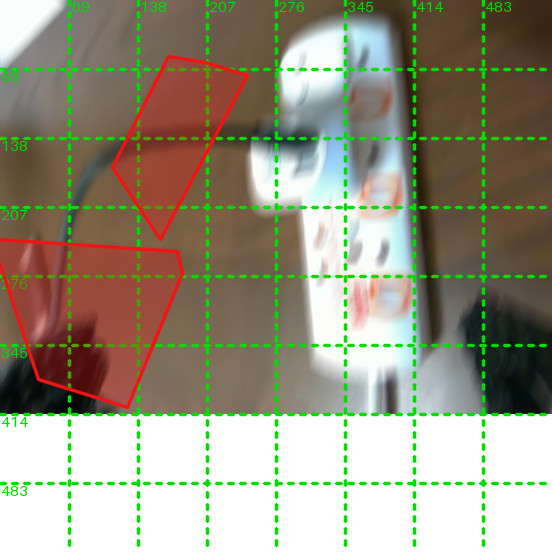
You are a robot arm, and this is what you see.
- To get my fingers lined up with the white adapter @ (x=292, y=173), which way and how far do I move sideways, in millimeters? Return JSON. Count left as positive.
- {"left_mm": -14}
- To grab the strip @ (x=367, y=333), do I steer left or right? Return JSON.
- {"answer": "right"}
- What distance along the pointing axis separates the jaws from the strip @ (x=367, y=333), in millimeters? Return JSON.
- {"answer_mm": 86}
